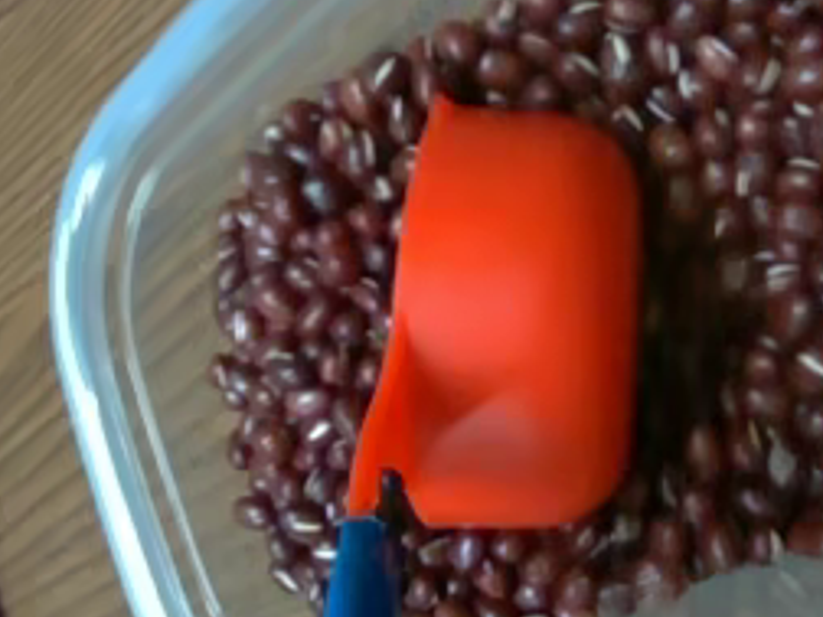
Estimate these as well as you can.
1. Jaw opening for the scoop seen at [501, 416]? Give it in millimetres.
33 millimetres
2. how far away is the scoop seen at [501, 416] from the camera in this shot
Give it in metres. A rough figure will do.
0.14 metres
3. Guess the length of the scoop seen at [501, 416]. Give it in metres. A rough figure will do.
0.06 metres
